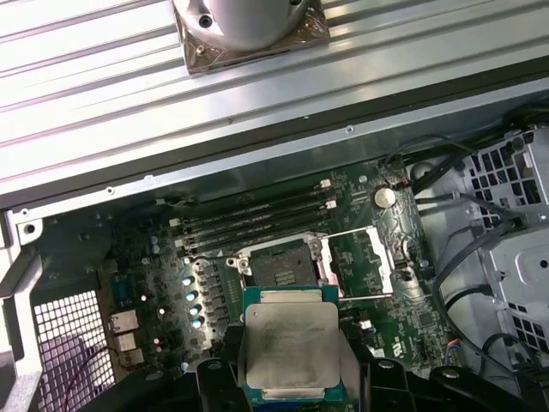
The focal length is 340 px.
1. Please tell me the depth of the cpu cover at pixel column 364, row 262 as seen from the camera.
Approximately 0.330 m.
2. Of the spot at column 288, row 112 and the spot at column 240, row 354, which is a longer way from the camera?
The spot at column 288, row 112.
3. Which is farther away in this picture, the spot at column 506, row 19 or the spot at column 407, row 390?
The spot at column 506, row 19.
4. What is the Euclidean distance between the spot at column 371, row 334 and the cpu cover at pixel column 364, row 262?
Approximately 0.067 m.
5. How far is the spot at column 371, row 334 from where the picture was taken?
Approximately 0.315 m.
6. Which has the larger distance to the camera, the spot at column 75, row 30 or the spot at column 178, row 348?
The spot at column 75, row 30.
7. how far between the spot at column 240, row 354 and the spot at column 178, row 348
Approximately 0.220 m.
